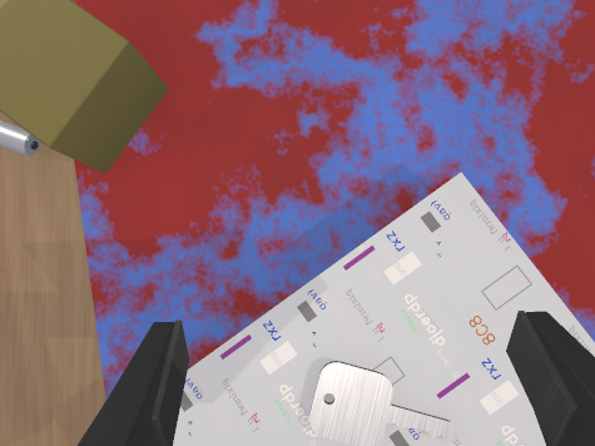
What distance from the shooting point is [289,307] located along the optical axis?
189mm

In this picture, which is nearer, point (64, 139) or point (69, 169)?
point (64, 139)

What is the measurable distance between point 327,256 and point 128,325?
0.087m

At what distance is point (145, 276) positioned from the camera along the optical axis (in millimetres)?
210

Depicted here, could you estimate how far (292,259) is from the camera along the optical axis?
0.680ft

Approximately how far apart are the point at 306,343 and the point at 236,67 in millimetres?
119

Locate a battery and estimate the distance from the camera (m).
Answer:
(3, 133), 0.210 m

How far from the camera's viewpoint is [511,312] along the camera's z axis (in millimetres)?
184

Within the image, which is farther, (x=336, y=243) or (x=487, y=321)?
(x=336, y=243)

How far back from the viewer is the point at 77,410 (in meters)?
0.208

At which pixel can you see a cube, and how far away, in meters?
[64, 77], 0.172 meters

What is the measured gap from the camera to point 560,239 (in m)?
0.202

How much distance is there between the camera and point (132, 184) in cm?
21.4

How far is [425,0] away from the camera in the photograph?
0.215 m

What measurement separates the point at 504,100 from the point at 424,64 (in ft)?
0.117

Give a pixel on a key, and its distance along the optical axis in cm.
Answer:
(365, 407), 18.0 cm

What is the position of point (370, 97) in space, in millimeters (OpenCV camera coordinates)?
(30, -52, 212)

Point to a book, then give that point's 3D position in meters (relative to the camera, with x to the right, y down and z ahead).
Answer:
(397, 326), at (0.037, 0.038, 0.186)

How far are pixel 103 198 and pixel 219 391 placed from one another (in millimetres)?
95

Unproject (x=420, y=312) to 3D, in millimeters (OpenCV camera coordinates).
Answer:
(45, 33, 186)
